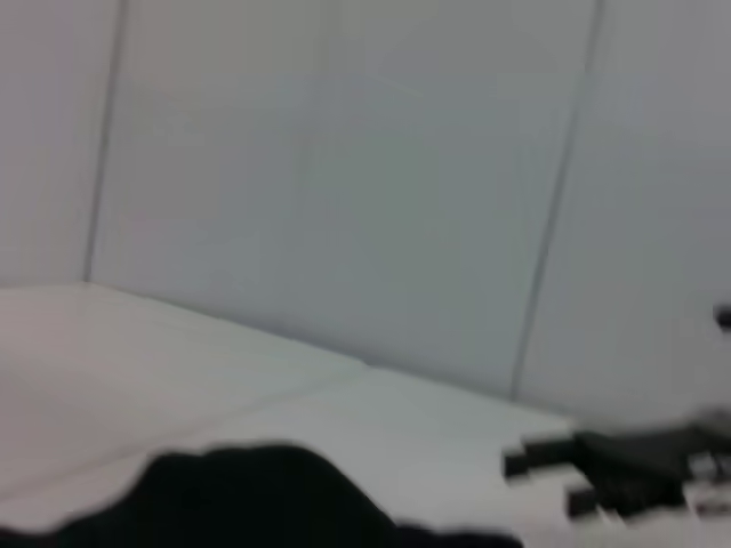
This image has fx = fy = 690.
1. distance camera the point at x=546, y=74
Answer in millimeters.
The range from the camera to the point at x=546, y=74 is 894mm.
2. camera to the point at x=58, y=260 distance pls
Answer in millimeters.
The z-distance from the camera to the point at x=58, y=260 is 1171mm.
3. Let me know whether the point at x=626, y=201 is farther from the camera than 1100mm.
No
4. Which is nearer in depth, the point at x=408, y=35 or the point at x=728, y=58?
Out of the point at x=408, y=35 and the point at x=728, y=58, closest to the camera is the point at x=728, y=58.
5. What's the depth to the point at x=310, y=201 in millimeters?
The estimated depth of the point at x=310, y=201 from the camera is 1046mm.
